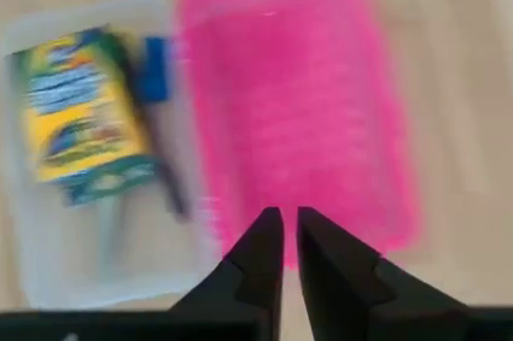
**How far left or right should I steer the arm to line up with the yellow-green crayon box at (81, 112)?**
12.7 cm to the left, approximately.

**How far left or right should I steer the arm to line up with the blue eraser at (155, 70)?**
8.4 cm to the left, approximately.

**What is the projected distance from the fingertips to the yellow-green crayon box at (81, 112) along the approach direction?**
About 16.6 cm, forward only.

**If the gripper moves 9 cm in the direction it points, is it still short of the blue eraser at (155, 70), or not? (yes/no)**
Yes.

